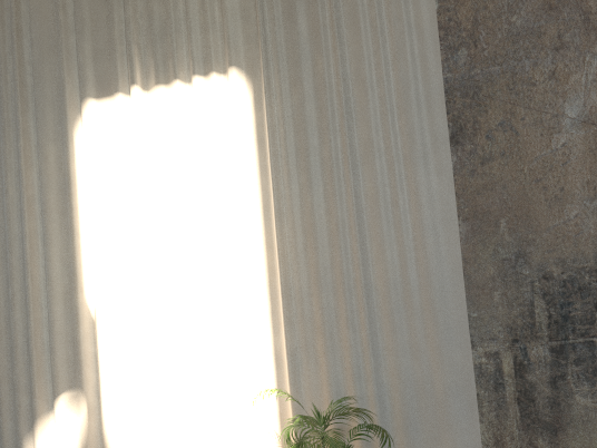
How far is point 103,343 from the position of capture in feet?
30.7

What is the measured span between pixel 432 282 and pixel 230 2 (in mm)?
3278

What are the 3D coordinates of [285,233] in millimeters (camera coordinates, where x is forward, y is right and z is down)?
(8897, -118, 90)

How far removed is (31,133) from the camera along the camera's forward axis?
10.1 m

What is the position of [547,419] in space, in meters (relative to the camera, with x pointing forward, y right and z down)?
(8.04, 2.05, 1.61)

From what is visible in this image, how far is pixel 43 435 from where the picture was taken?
9.50 metres

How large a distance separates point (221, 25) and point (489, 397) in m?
4.25

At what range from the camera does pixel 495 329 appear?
8.29m

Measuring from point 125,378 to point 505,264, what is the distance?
3709 millimetres

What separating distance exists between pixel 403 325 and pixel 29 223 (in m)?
4.00

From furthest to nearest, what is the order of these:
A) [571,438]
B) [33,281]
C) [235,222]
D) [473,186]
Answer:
[33,281] > [235,222] > [473,186] > [571,438]

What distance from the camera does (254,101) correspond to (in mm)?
9196

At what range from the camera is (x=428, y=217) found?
8.44 m

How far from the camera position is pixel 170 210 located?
9.33 meters

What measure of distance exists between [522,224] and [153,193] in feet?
11.4

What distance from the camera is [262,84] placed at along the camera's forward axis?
918 cm

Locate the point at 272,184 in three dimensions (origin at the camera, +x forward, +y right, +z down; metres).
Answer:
(8.90, -0.24, -0.35)

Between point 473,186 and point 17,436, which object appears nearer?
point 473,186

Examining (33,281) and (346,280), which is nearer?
(346,280)

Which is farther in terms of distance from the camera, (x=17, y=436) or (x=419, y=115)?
(x=17, y=436)

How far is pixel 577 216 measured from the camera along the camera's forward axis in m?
8.19

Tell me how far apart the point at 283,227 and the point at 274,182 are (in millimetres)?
418

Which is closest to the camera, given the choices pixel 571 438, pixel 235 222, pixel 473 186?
pixel 571 438
